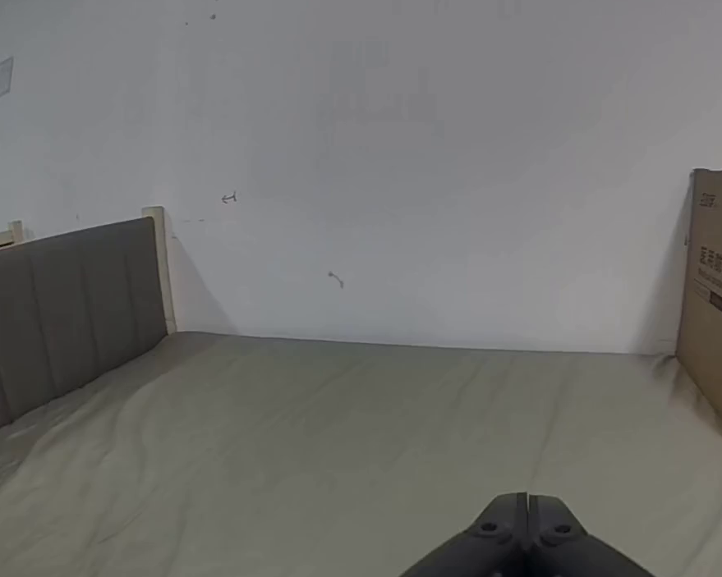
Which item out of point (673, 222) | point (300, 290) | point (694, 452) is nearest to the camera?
point (694, 452)

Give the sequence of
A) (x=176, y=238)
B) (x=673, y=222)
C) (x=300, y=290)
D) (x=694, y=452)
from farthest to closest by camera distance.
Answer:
(x=176, y=238), (x=300, y=290), (x=673, y=222), (x=694, y=452)

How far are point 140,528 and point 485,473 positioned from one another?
522 millimetres

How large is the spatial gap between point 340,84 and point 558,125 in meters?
0.578

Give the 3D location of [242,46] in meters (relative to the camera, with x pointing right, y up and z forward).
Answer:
(-0.387, 0.685, 1.257)

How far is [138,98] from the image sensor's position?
4.642 ft

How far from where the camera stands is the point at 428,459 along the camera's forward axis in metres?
0.712

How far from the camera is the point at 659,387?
2.780 ft

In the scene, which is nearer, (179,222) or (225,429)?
(225,429)

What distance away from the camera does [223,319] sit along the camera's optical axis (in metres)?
1.464

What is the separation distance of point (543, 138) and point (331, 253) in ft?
2.076

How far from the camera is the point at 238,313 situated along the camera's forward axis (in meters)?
1.440

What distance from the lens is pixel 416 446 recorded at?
29.65 inches

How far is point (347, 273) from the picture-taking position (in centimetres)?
129.1

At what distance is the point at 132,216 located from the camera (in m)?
1.510

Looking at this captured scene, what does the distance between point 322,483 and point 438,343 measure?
651 millimetres

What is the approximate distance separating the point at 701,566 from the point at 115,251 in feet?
4.771

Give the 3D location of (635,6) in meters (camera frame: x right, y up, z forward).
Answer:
(0.617, 0.728, 0.883)

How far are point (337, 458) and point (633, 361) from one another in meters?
0.764

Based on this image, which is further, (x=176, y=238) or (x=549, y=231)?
(x=176, y=238)

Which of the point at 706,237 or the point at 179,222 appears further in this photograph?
the point at 179,222

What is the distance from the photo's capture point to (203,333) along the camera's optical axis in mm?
1452

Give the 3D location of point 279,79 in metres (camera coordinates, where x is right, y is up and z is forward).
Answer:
(-0.256, 0.569, 1.239)
